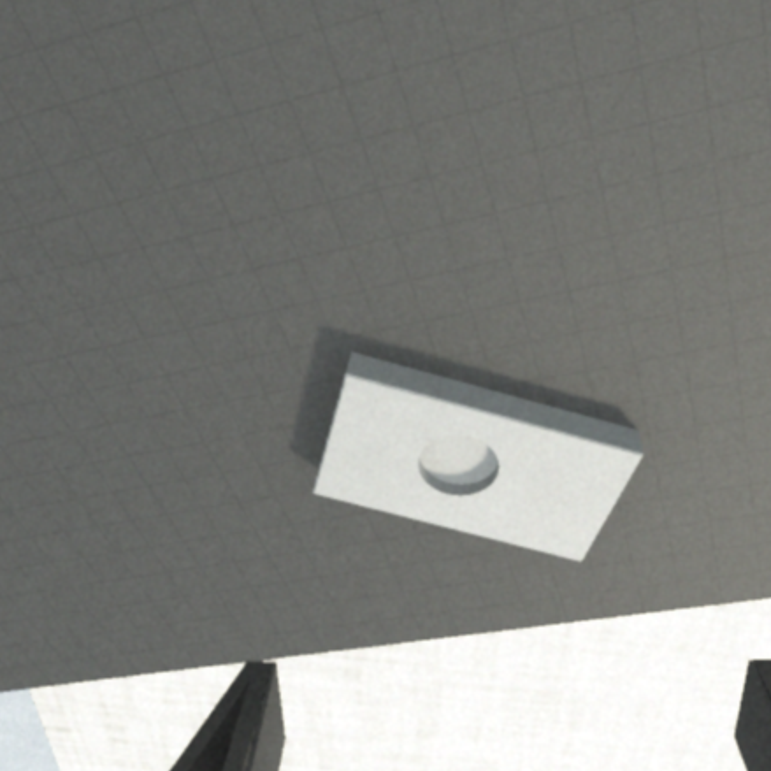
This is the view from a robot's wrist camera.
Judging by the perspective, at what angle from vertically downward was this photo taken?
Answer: Approximately 38 degrees
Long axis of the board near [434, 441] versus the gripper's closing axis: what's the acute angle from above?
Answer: Approximately 16 degrees
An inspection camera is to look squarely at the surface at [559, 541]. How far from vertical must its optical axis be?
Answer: Approximately 0 degrees
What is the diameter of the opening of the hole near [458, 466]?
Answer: Approximately 2.1 cm
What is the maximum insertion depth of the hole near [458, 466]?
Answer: Approximately 0.4 cm
